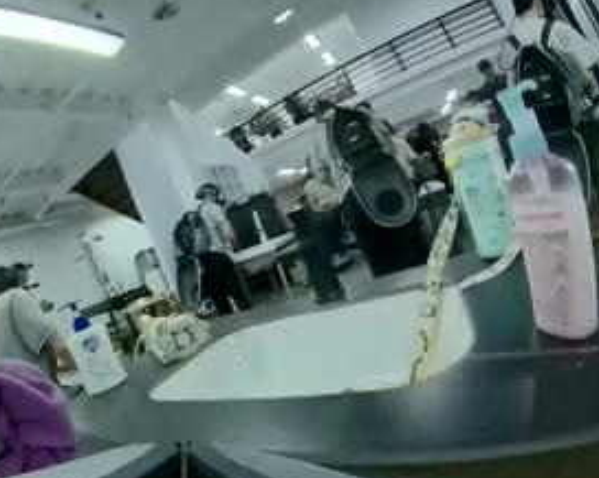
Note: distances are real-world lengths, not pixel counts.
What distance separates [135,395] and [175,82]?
3414 millimetres

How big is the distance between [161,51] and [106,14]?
0.84 m

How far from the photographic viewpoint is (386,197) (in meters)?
2.01

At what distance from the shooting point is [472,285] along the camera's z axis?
46.7cm

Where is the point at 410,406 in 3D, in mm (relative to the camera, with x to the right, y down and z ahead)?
(96, 131, 260)

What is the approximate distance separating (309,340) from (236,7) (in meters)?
3.19

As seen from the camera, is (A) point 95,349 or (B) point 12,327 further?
(B) point 12,327

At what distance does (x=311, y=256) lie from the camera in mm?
618

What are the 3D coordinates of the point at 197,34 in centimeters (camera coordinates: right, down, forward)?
(-84.3, -197.9, 286.1)

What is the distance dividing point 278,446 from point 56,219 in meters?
5.30

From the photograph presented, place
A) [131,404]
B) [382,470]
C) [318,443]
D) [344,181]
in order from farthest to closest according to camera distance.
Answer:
[344,181] → [131,404] → [318,443] → [382,470]

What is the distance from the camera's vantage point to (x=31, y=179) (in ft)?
10.97

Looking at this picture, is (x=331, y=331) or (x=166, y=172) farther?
(x=166, y=172)

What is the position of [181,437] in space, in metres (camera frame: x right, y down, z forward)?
(-0.107, 0.200, 0.283)

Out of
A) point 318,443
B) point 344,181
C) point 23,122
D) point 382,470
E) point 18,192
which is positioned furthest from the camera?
point 18,192

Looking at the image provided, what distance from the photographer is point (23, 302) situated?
37.31 inches

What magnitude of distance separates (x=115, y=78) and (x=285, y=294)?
8.796 ft

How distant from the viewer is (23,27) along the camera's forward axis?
4.318 feet

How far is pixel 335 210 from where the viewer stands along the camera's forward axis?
3.48 meters

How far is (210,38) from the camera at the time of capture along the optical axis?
2882mm

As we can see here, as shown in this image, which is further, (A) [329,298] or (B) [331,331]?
(A) [329,298]

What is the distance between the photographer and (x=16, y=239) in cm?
358.1

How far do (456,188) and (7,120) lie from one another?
3563mm
